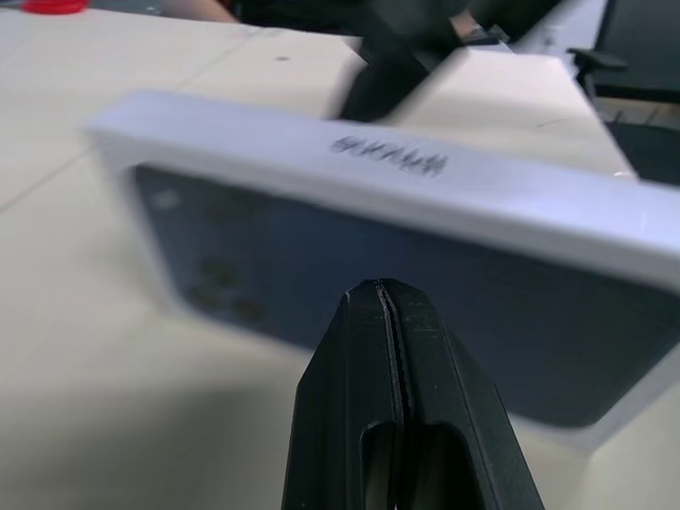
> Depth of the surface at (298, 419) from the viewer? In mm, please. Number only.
64
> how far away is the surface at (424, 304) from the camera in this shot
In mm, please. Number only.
77
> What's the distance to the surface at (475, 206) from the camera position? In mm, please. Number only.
96
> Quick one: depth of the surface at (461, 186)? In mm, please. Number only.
101
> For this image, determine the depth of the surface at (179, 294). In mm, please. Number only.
169
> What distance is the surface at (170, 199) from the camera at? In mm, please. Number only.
130
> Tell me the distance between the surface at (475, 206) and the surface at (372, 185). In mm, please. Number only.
25
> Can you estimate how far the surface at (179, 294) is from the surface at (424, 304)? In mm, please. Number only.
123
